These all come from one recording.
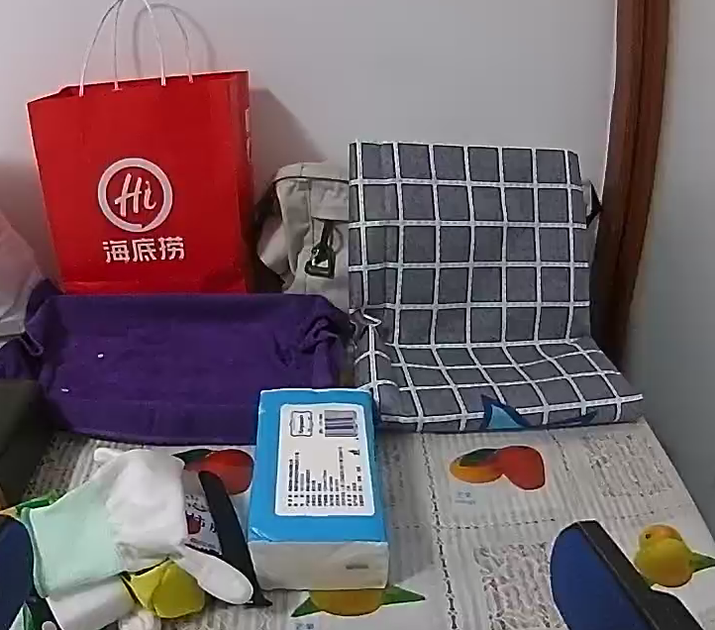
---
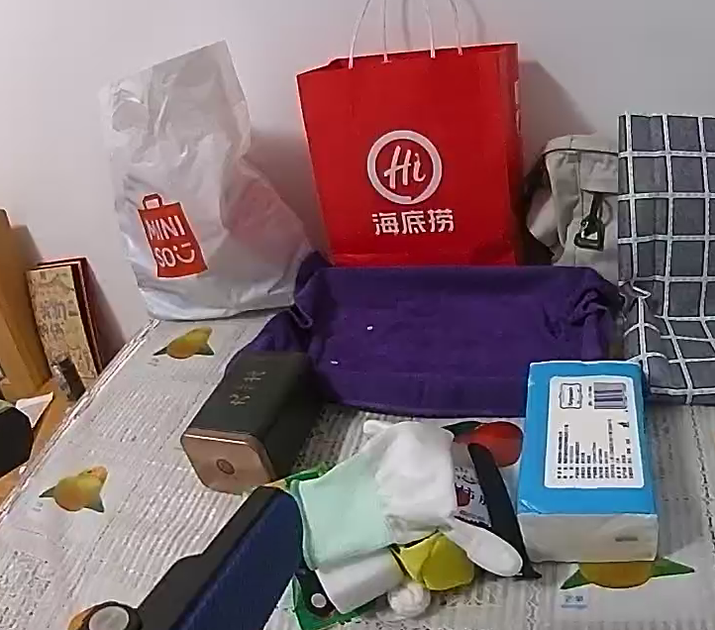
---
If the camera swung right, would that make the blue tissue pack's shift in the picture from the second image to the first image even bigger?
yes
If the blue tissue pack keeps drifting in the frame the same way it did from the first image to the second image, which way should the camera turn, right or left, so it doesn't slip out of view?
right
